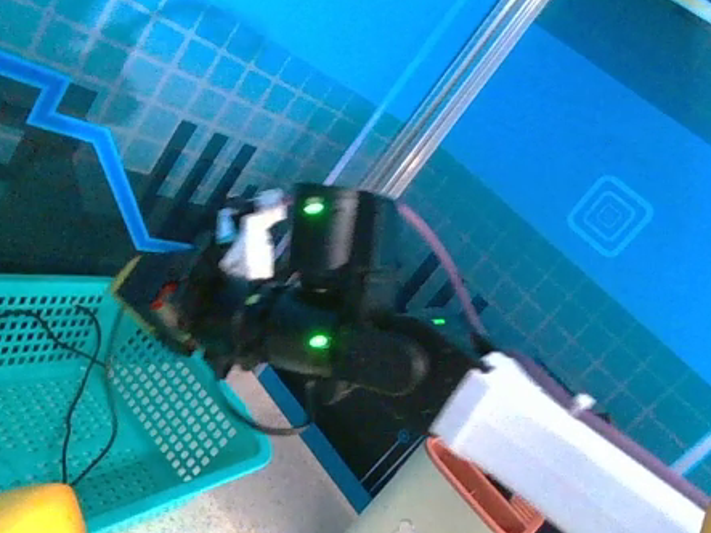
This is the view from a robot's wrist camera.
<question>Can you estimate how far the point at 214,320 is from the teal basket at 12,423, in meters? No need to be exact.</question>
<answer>0.29 meters</answer>
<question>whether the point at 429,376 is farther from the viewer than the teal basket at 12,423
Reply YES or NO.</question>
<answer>NO</answer>
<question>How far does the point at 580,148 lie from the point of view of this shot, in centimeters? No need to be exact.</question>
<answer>73 centimeters</answer>
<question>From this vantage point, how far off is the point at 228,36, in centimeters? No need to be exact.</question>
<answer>58 centimeters</answer>
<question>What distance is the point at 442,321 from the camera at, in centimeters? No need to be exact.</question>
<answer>39 centimeters</answer>
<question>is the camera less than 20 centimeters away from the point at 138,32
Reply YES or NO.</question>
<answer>NO</answer>
